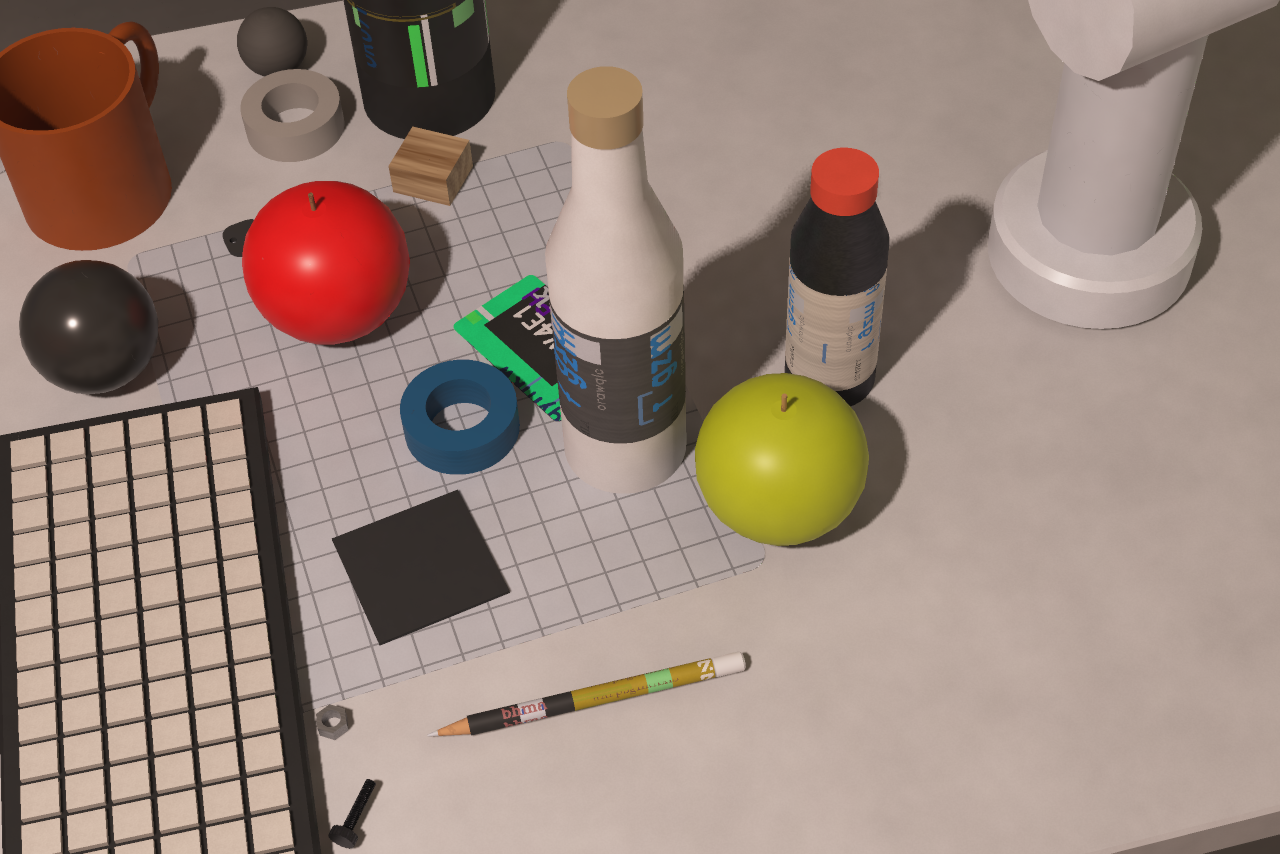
Q: Find the distance between the ball near <88, 327> and the camera. Report lengths in inches. Number only.
A: 36.5
Q: From this vantage point, how far off is the bottle near <838, 276>? Report lengths in inches. Number only.
A: 34.6
Q: Depth order question: does the point at <270, 763> come after the point at <57, 120> going away from the camera? Answer yes or no.
A: No.
Q: For this image, determine the depth of the point at <198, 621>. Report lengths in inches. Number only.
A: 34.3
Q: How far from the camera would you say the point at <252, 0> is? Report lengths in inches. Number only.
A: 89.8
